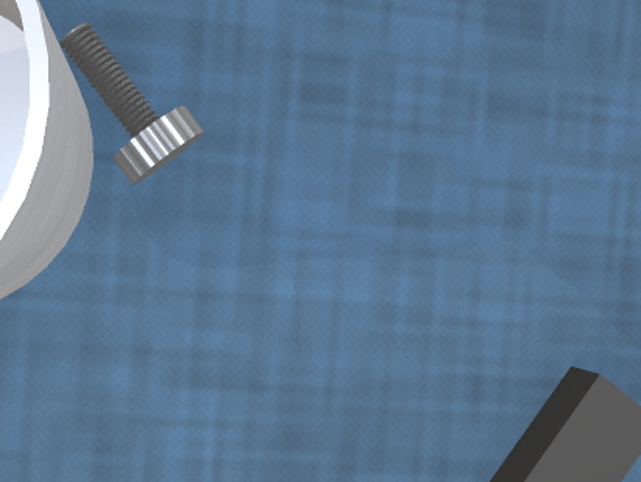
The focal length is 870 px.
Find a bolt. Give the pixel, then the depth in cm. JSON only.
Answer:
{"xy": [131, 108], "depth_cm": 23.1}

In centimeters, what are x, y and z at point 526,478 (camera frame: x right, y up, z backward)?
(5.9, -6.8, -24.8)

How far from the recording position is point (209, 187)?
0.250 metres

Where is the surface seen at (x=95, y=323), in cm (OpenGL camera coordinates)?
(-6.3, -2.3, -24.3)

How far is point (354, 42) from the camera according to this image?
25.8 centimetres

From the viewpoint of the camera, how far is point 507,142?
0.875ft

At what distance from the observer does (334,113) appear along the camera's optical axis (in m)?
0.257

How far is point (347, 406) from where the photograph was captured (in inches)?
10.09

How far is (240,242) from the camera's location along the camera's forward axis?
0.824 feet

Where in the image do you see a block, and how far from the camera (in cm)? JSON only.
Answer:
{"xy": [568, 464], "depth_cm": 25.0}

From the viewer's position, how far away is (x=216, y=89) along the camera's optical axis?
25.0 centimetres

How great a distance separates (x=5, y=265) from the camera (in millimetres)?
167
